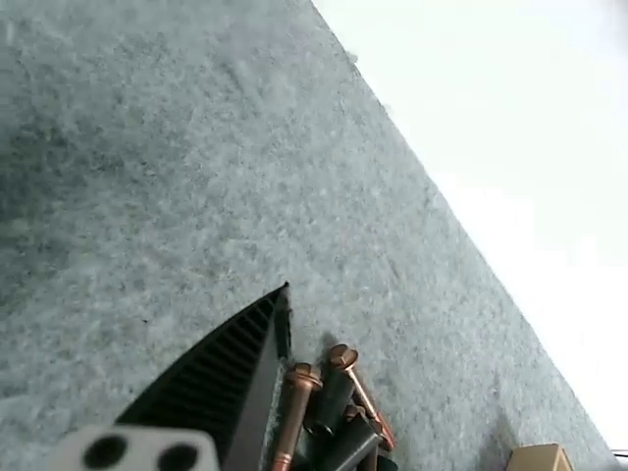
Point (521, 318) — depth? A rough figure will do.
The distance between the lens and point (521, 318) is 56 cm.

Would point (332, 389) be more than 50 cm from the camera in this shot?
no

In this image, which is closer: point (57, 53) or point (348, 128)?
Comparing point (57, 53) with point (348, 128), the nearer to the camera is point (57, 53).

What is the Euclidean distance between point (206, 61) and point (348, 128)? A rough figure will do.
A string stretched from point (206, 61) to point (348, 128) would measure 15 cm.

